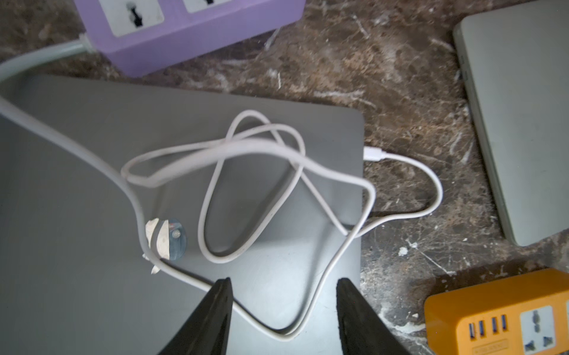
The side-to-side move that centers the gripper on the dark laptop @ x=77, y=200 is 14.2 cm to the left.
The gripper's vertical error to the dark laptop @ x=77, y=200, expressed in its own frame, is 1.2 cm up.
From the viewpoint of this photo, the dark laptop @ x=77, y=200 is 13.8 cm away.
